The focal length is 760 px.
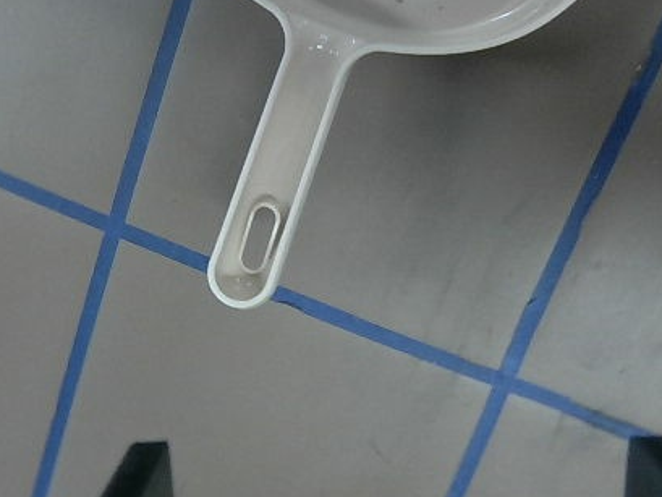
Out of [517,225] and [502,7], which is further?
[517,225]

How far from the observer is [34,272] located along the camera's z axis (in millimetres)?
449

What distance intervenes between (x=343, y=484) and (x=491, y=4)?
0.926 feet

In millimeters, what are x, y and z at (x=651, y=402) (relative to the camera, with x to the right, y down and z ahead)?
(177, 85, 414)

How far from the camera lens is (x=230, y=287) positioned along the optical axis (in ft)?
1.10

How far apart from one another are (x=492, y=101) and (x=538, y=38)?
38mm

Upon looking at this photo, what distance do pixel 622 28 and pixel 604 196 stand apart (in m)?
0.09

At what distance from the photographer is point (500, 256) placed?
410 millimetres

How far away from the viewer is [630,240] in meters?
0.40

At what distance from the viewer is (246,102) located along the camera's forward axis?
0.41 metres

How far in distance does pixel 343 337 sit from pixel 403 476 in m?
0.09

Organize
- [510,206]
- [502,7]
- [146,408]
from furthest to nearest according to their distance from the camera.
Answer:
[146,408], [510,206], [502,7]

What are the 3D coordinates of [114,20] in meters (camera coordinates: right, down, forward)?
(-0.117, -0.123, 0.413)

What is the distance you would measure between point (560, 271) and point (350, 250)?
11.5cm

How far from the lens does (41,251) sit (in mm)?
446

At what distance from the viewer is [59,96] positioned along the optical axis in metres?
0.43

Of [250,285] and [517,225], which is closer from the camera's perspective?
[250,285]

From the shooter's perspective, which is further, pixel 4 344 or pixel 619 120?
pixel 4 344

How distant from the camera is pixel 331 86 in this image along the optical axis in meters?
0.34

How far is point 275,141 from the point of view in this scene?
0.34 meters

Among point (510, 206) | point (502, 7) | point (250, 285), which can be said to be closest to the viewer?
point (250, 285)

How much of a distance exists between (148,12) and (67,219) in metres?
0.13

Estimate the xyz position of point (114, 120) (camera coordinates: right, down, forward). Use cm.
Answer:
(-12.0, -7.1, 42.4)
